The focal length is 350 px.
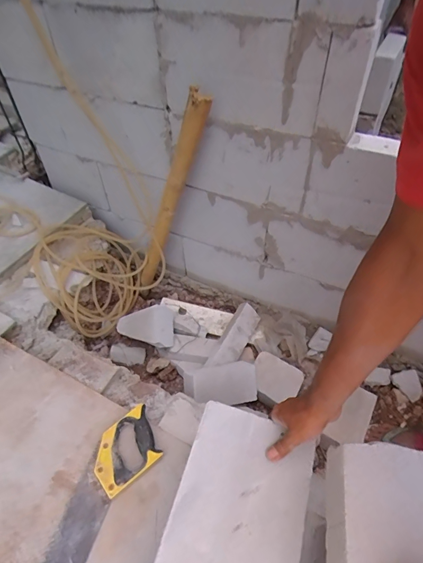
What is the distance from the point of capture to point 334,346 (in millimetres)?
476

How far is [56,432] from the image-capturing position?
0.70 m

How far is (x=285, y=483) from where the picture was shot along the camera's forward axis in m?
0.54

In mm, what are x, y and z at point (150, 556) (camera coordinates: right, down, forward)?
(-103, 468, 595)

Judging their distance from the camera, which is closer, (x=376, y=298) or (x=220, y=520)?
(x=376, y=298)

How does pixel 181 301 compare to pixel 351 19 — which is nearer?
pixel 351 19

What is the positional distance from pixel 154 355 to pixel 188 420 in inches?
14.17

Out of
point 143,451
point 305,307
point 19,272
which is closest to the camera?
point 143,451

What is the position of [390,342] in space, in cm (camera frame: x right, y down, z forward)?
(22.3, 7.6, 43.6)

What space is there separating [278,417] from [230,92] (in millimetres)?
626

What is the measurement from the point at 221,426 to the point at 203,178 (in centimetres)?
61.7

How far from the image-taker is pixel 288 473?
550mm

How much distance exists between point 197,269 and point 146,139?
1.404 ft

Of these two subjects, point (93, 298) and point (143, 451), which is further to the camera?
point (93, 298)

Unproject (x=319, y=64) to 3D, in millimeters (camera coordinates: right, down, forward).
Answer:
(198, -399, 642)

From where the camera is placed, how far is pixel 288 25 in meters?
0.64

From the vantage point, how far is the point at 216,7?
66.4 cm

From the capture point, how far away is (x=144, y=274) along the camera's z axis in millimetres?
1167

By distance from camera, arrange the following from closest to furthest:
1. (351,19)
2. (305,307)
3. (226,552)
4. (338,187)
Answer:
(226,552)
(351,19)
(338,187)
(305,307)

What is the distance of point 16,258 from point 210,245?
546mm

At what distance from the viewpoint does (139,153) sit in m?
1.05

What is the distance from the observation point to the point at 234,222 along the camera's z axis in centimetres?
98.4

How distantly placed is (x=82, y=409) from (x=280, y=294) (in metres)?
0.66
